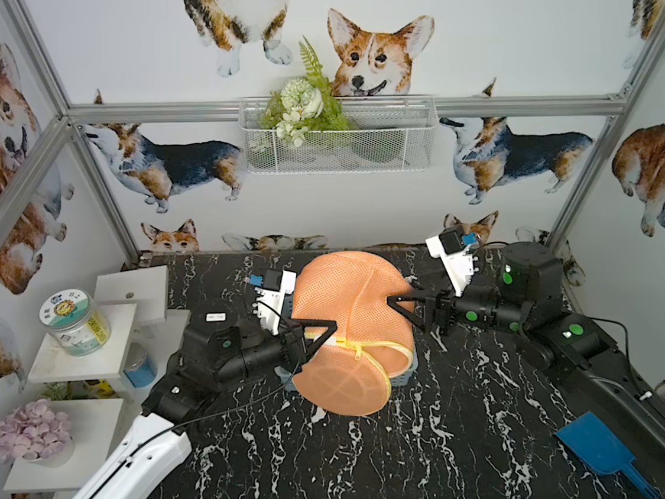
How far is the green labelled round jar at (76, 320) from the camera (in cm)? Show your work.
True size ~ 8.7 cm
Edges: (56, 340), (95, 301)
Size in pixels = sqrt((95 - 56)**2 + (340 - 301)**2) = 55 px
Focal length ~ 440 px
Distance = focal length * true size / size in pixels = 440 * 8.7 / 55 = 69.6 cm
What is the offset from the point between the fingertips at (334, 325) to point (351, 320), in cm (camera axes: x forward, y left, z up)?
0.1, -2.5, 0.8
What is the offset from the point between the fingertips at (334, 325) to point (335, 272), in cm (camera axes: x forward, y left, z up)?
-3.3, 0.0, 8.0
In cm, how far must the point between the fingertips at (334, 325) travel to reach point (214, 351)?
20.6
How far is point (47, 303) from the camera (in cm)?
72.6
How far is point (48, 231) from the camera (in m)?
0.89
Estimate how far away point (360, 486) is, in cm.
84.0
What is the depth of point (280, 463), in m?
0.87
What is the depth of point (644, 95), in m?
0.91
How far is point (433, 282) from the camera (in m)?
1.17
